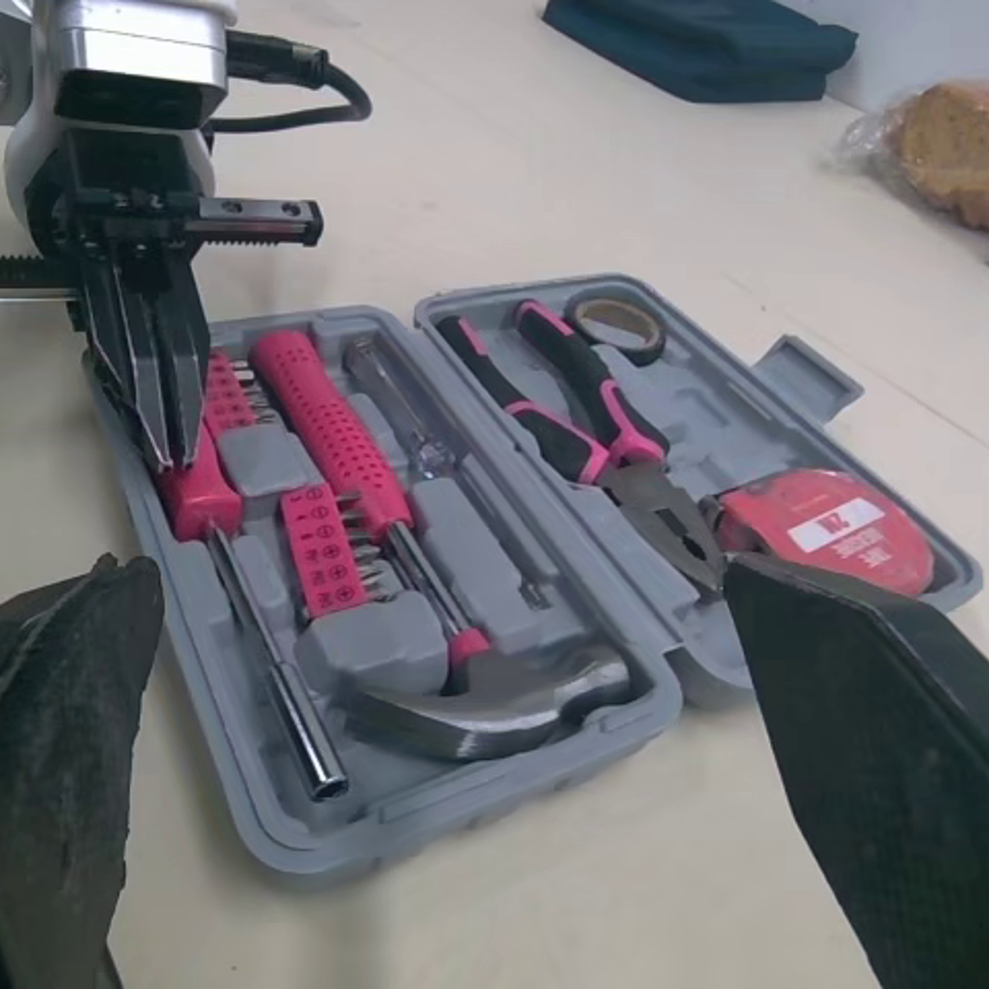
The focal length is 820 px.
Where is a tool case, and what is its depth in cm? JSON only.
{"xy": [538, 555], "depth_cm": 24.8}
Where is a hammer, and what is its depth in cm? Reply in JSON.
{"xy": [516, 705], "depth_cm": 20.7}
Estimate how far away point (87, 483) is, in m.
0.26
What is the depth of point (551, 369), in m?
0.34
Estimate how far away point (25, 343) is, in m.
0.30
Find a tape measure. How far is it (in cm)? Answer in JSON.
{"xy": [823, 520], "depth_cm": 27.1}
